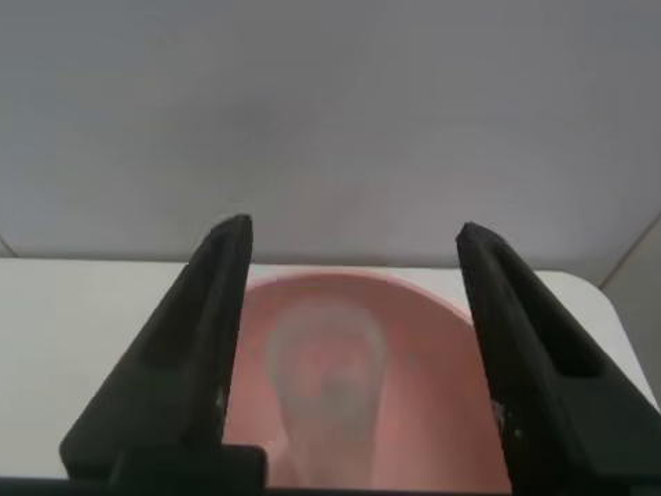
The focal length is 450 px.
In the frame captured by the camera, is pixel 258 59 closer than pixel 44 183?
Yes

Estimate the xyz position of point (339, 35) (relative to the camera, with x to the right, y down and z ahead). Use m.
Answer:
(0.004, -0.087, 0.183)

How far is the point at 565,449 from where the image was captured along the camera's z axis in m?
0.074

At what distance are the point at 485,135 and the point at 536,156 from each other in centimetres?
3.1

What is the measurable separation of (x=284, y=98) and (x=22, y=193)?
16.7 cm

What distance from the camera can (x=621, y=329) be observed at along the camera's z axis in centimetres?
26.8

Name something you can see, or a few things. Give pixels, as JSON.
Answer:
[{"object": "blurred clear tube", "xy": [324, 372]}]

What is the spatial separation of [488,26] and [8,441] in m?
0.292

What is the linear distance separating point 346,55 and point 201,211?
124 mm

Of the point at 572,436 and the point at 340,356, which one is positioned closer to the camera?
the point at 572,436

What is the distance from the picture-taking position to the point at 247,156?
0.229 metres

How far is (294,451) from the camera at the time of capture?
205 mm

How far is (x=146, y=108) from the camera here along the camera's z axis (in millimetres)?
208

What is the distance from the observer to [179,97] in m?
0.204

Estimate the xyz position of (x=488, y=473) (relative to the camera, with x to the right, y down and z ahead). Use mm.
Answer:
(61, 87, 173)

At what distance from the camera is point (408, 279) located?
0.288m

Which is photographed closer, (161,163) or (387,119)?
(387,119)

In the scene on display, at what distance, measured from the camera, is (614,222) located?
0.264 m
